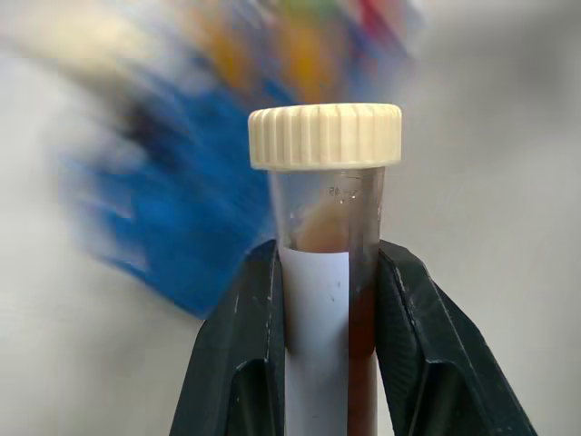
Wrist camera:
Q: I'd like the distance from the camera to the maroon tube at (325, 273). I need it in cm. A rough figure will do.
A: The maroon tube at (325, 273) sits about 7 centimeters away.
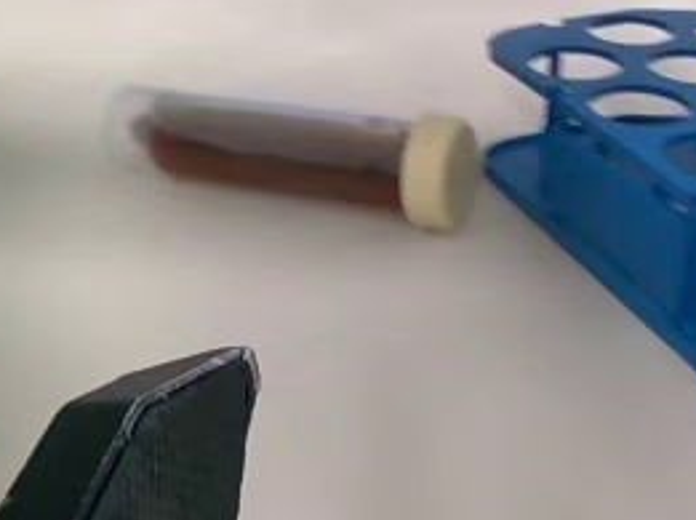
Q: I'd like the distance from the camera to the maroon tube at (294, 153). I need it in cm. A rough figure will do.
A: The maroon tube at (294, 153) sits about 34 centimeters away.
